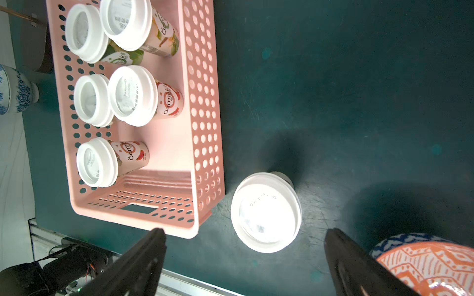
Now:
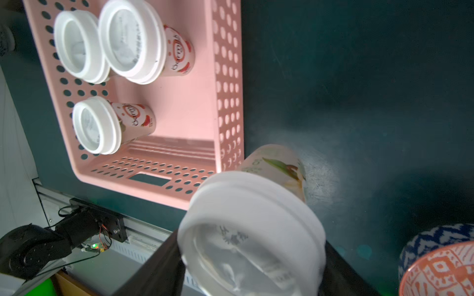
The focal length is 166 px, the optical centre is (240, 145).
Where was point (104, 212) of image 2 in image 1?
[94, 250]
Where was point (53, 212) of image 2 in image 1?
[43, 254]
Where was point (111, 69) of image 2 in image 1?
[114, 116]
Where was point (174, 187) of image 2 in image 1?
[159, 214]
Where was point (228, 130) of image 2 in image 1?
[205, 160]
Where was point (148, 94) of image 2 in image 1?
[145, 134]
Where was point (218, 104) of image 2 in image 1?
[194, 140]
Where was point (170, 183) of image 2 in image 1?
[157, 211]
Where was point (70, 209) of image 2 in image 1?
[60, 249]
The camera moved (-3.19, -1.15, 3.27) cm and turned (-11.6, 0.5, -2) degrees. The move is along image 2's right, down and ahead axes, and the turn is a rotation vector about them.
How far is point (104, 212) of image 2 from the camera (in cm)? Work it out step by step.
Match in image 1: (94, 250)
Lens distortion: small, but non-square pixels can throw off triangulation
Depth ~ 38.8 cm
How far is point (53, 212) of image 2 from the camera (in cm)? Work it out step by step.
Match in image 1: (43, 254)
Lens distortion: small, but non-square pixels can throw off triangulation
Depth ~ 51.4 cm
